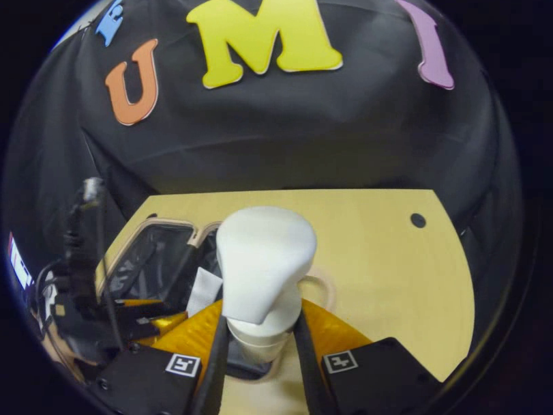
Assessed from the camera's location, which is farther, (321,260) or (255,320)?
(321,260)

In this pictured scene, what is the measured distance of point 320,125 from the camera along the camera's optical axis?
0.549 metres

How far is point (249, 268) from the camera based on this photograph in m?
0.080

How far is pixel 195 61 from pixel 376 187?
653mm

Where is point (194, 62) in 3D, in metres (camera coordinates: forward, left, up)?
(0.433, 0.195, 0.429)

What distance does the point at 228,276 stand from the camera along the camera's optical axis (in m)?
0.080

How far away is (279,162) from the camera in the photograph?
2.085 feet

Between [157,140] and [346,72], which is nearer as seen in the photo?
[346,72]

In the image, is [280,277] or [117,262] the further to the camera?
[117,262]

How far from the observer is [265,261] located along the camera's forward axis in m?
0.081

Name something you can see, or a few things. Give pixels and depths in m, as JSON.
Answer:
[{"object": "pump bottle", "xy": [263, 267], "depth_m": 0.080}]

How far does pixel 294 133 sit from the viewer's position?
1.879 ft

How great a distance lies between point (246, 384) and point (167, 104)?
2.395 feet

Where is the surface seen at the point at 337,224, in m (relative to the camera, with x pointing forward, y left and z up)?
(0.509, -0.144, -0.042)

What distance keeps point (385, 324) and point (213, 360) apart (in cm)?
34.3

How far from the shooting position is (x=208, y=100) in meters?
0.516

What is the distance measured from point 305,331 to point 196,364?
0.189 feet

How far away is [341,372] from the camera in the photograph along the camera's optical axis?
0.057 meters
